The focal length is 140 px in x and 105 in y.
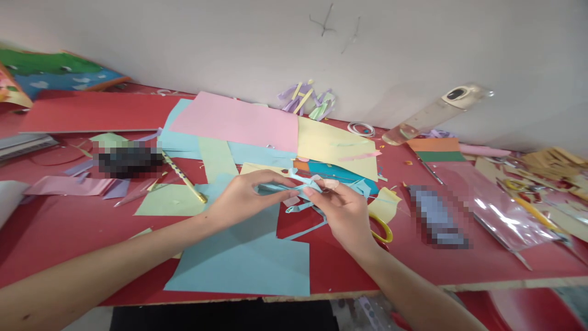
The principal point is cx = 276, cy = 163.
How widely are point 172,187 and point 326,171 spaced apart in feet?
1.047

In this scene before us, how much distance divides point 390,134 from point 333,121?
7.65 inches

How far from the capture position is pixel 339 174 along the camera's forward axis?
35.0 cm

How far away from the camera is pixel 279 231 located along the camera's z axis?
242 mm

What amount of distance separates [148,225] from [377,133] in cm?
69.1

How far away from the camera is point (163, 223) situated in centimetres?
22.1

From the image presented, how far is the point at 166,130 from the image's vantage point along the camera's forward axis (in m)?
0.312

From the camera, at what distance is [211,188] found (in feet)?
0.870

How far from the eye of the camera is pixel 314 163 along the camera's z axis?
13.92 inches

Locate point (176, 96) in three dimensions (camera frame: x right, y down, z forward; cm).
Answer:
(-25.9, -23.2, 37.4)

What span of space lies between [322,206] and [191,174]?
0.800ft

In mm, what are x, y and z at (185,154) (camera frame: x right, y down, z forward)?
(-186, -26, 295)

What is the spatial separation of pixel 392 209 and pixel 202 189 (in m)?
0.395

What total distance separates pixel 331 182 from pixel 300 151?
0.173 m

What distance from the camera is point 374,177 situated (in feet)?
1.224

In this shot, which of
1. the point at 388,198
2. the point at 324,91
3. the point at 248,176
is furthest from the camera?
the point at 324,91

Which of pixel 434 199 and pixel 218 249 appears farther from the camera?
pixel 434 199

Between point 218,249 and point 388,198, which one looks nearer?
point 218,249

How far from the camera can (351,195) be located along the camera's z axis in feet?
0.656

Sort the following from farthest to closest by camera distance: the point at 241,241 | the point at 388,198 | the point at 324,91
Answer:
the point at 324,91 → the point at 388,198 → the point at 241,241

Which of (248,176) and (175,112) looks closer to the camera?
(248,176)

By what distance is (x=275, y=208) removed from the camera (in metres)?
0.265

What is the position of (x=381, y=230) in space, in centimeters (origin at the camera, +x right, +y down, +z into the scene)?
(20.7, 17.4, 28.5)
